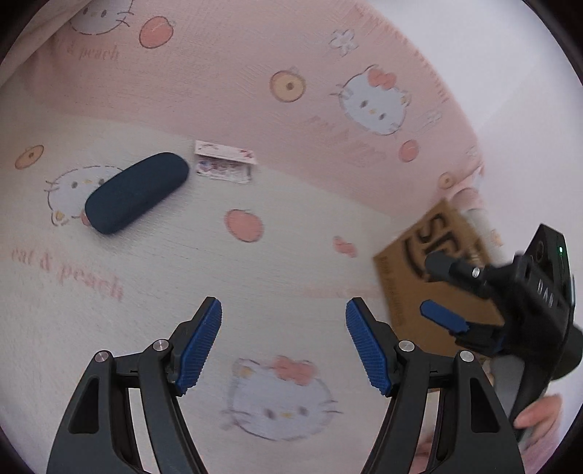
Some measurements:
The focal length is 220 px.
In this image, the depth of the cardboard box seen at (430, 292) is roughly 29.9cm.
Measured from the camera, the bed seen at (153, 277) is 20.4cm away.
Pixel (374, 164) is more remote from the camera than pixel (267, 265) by 19.6cm.
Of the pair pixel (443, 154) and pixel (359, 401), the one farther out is pixel (443, 154).
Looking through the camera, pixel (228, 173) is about 34.7cm away.
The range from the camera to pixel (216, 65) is 27.9cm.
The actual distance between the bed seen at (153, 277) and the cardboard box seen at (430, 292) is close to 38.4cm.
